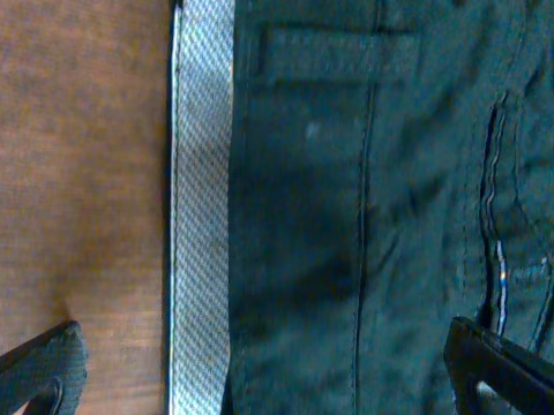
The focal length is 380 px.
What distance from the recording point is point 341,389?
5.47 inches

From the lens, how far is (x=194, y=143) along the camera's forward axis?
114 millimetres

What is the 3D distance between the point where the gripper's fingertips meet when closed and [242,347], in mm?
32

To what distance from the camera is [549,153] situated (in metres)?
0.18

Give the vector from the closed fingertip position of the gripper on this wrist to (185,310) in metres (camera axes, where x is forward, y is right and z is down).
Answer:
(0.018, -0.025, -0.002)

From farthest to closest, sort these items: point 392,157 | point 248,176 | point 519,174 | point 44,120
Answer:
point 519,174 > point 392,157 > point 248,176 > point 44,120

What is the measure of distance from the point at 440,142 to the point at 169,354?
131mm

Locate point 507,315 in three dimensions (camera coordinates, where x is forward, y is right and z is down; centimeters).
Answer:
(17.2, 10.5, 4.9)

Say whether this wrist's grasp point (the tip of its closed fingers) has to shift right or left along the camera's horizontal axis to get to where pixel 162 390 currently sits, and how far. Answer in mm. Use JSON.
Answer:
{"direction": "left", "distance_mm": 31}

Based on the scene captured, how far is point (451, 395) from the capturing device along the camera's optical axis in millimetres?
156

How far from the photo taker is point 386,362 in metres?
0.15

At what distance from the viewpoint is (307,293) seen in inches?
5.24

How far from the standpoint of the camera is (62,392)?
8.6 cm

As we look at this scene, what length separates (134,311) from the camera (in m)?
0.11

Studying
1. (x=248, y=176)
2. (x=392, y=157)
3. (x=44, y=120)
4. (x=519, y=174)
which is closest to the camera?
(x=44, y=120)

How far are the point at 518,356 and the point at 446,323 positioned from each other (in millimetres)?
87

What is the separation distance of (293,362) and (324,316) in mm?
19

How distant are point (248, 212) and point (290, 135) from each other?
3.0 centimetres

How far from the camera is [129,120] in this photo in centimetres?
10.7

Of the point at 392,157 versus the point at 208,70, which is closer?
the point at 208,70

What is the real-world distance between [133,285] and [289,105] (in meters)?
0.08

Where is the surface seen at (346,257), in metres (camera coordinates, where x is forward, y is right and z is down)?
(0.139, 0.026, 0.018)

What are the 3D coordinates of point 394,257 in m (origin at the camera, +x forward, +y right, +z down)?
(0.148, 0.046, 0.020)

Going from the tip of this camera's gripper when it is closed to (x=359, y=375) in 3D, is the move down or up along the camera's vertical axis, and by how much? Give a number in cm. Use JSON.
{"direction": "down", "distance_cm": 3.0}

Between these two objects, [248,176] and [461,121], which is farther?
[461,121]

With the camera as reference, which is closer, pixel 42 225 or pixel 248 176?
pixel 42 225

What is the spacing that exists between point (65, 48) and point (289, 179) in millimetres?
77
